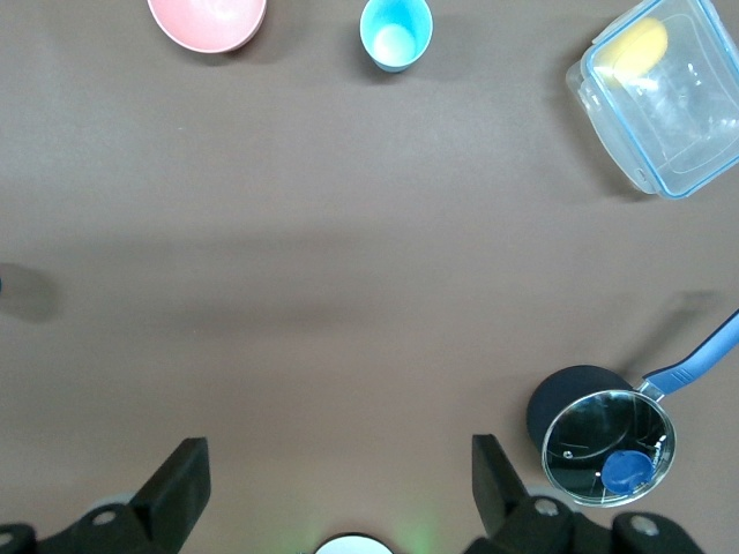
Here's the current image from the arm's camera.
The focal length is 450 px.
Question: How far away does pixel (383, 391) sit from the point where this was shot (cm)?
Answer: 65.4

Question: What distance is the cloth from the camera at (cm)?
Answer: Not visible.

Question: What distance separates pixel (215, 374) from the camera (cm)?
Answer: 65.6

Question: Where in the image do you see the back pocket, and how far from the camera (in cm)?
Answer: No back pocket in view.

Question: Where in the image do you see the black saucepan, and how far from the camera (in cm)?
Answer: (601, 436), 59.7 cm

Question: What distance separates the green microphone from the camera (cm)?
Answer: No green microphone in view.

